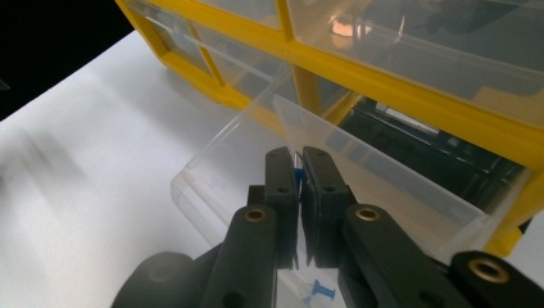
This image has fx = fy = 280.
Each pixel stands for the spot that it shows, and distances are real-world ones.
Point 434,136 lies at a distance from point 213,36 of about 18.1 cm.
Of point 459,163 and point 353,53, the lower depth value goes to point 353,53.
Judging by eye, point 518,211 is 10.4 cm from the camera.
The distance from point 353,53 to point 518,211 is 8.9 cm.
